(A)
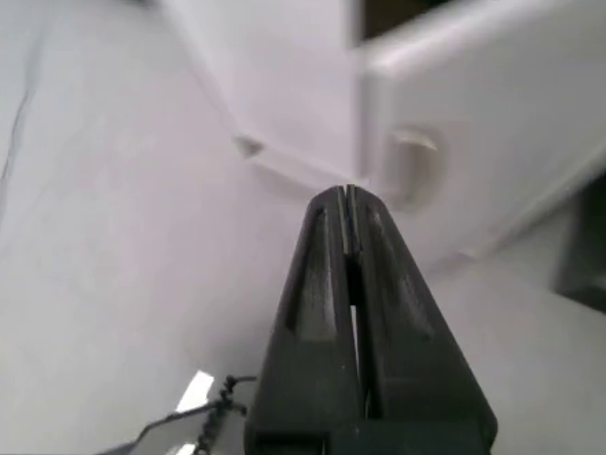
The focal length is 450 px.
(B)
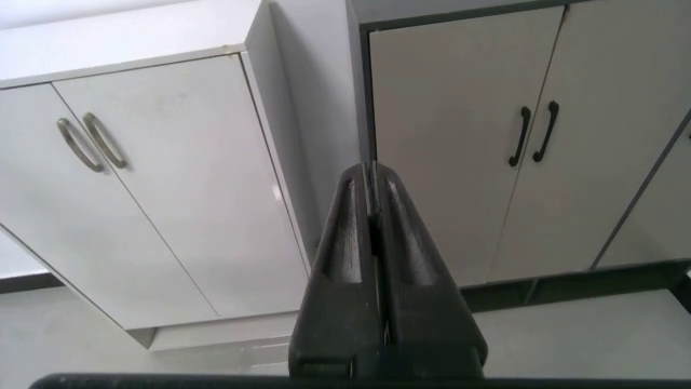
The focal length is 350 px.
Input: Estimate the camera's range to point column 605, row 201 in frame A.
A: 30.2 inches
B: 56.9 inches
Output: A
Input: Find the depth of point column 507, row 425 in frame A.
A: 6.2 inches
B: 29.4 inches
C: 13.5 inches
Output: B
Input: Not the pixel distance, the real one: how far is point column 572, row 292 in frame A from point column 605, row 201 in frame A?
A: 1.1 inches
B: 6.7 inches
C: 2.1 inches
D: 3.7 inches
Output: B
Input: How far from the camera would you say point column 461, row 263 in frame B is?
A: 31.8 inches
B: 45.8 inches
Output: A
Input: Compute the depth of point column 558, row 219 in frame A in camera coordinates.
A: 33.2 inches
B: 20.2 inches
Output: A
